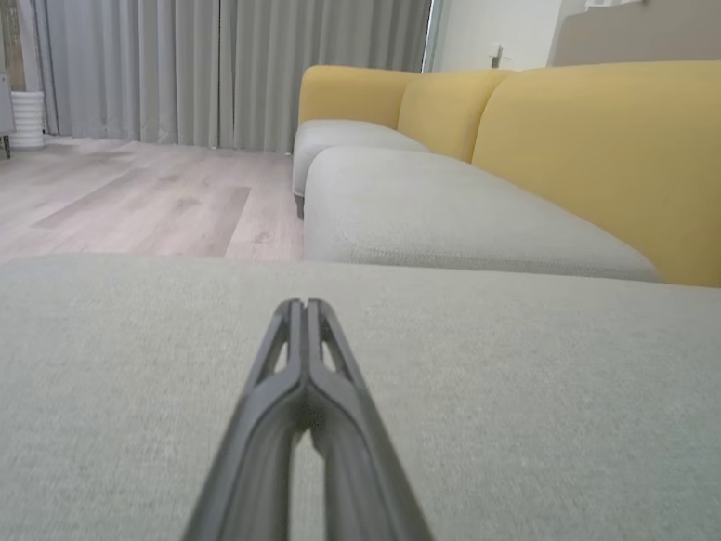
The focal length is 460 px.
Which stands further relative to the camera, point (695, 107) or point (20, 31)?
point (20, 31)

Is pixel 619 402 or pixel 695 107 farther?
pixel 695 107

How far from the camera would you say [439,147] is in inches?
80.81

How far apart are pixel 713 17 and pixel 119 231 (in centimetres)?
181.9

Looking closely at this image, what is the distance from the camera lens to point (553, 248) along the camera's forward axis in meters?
0.76

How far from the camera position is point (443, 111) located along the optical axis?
2039 mm

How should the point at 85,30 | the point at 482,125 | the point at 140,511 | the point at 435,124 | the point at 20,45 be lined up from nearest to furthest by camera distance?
the point at 140,511 → the point at 482,125 → the point at 435,124 → the point at 20,45 → the point at 85,30

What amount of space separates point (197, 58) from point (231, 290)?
3531 millimetres

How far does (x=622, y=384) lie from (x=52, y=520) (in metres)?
0.35

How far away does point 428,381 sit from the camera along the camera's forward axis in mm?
306

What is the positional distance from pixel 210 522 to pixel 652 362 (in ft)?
1.29

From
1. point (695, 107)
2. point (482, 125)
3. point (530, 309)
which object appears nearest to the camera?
point (530, 309)

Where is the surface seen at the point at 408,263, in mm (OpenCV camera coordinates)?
(71, -11, 706)

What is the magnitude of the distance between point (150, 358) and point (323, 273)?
214 mm

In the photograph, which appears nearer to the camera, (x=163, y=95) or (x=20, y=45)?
(x=20, y=45)

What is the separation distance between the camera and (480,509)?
8.83 inches

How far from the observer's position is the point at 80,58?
10.409ft

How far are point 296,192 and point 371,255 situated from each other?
1.30 m

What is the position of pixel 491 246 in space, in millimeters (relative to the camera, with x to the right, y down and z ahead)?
(201, -37, 742)

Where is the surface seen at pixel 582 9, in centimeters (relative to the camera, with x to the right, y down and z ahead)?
(83.0, -98.4, 180.0)

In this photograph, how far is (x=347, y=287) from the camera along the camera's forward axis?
17.13 inches

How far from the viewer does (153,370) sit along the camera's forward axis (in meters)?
0.28

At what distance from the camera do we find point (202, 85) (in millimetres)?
3394
